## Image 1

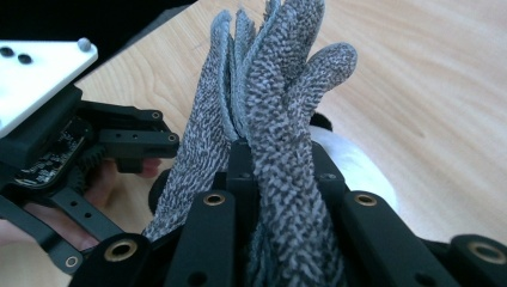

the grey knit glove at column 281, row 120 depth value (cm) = 8.7
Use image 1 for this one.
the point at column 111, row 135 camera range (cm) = 16.5
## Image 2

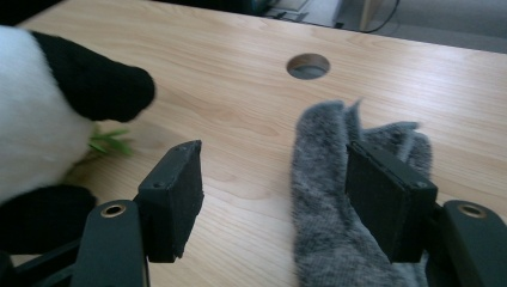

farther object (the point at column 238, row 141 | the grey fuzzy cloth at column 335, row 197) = point at column 238, row 141
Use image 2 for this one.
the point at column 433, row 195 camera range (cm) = 6.6
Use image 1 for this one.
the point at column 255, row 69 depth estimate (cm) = 9.5
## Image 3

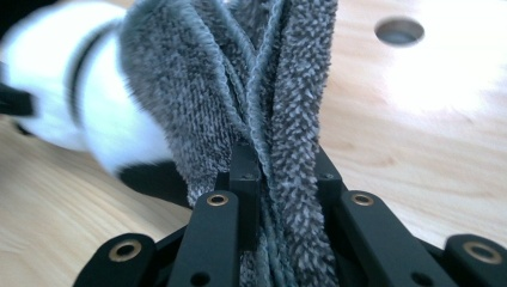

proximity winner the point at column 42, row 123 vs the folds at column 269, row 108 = folds at column 269, row 108
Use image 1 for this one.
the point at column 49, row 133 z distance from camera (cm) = 12.9
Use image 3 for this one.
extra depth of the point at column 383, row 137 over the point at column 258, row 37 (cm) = 12.7
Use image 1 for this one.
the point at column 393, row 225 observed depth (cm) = 6.1
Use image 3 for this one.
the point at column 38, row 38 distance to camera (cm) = 19.3
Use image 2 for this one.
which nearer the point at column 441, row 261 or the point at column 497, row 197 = point at column 441, row 261
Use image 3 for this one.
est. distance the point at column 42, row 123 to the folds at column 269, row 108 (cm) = 21.2
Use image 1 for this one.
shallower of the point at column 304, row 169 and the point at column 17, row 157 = point at column 304, row 169
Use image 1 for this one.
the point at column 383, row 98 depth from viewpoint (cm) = 22.9
